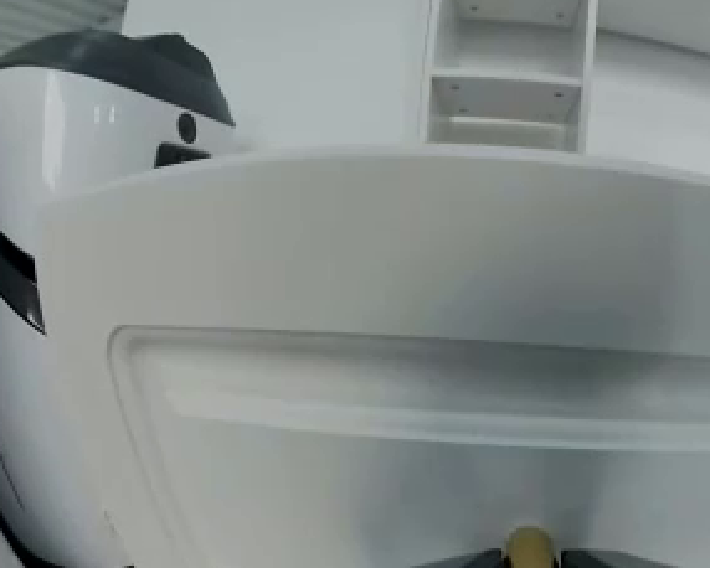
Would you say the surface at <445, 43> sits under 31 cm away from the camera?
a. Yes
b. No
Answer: b
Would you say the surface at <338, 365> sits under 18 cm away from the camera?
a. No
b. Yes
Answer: b
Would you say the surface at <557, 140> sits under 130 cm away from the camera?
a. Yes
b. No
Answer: a
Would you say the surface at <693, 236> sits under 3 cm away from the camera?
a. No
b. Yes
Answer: a
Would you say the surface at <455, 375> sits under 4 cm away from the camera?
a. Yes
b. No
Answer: b
